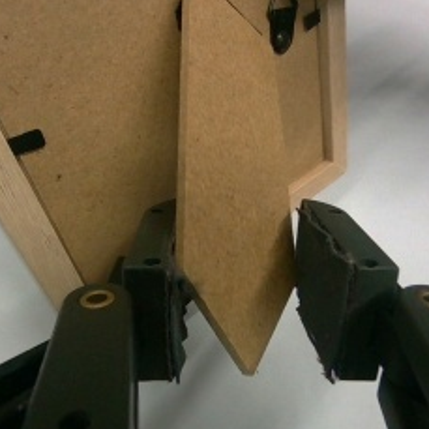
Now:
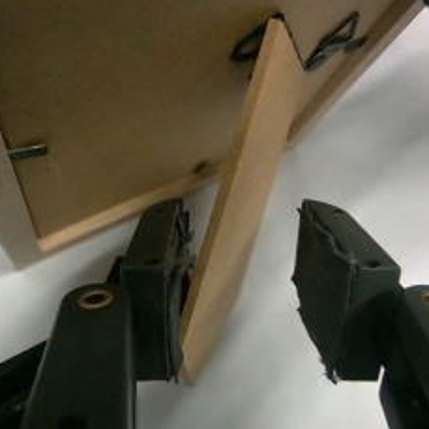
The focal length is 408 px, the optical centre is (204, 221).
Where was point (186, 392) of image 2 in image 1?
hidden
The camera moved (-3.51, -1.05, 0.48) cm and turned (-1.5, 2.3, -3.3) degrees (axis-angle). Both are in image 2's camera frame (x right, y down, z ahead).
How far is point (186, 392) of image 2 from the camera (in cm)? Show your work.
In image 1: hidden, so can't triangulate
Depth ≈ 12.2 cm
